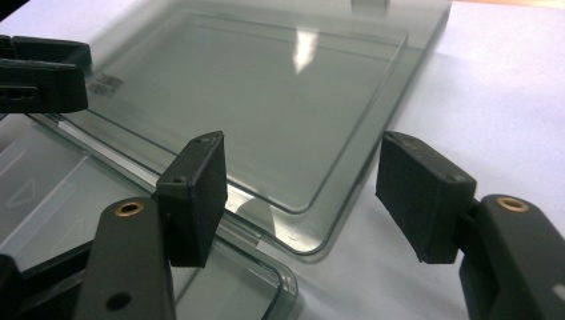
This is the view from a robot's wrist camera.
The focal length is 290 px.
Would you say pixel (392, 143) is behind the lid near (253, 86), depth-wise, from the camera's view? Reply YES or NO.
NO
